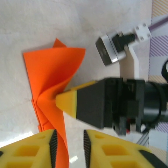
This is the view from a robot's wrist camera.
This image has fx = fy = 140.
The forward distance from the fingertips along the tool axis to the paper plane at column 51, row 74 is 4 inches.
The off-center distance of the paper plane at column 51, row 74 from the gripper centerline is 1 inch to the left.
